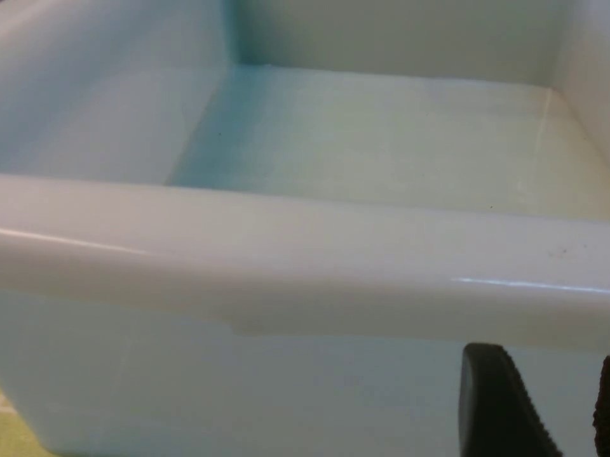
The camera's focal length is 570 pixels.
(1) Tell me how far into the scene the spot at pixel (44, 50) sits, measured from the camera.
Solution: ~248 millimetres
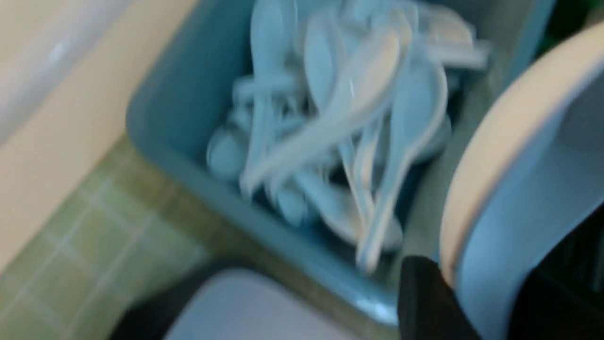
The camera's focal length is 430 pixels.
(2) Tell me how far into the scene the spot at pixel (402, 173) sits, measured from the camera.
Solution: ~337 millimetres
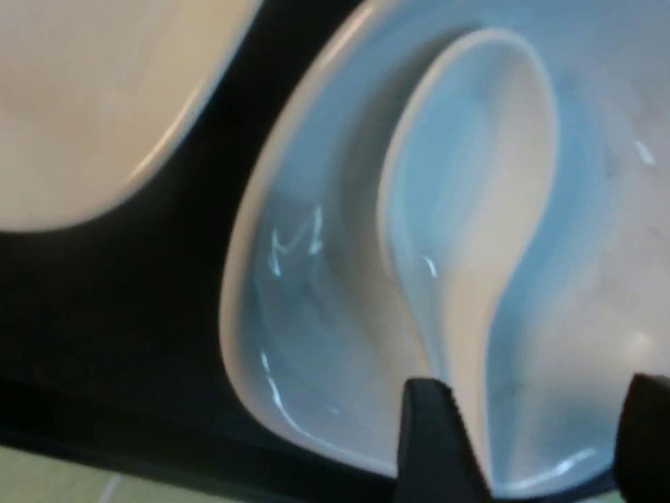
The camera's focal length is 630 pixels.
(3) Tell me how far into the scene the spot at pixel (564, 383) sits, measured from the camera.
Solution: ~185 millimetres
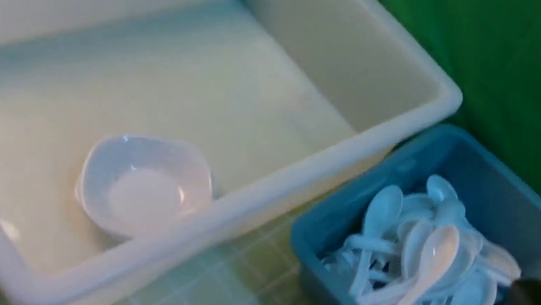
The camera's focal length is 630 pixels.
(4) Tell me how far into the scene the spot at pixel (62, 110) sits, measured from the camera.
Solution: ~698 millimetres
